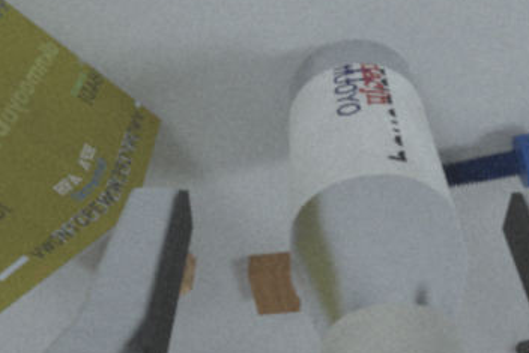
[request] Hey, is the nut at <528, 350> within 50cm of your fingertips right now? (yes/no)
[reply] yes
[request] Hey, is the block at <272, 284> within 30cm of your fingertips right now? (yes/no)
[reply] yes
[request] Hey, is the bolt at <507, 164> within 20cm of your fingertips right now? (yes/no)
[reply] yes
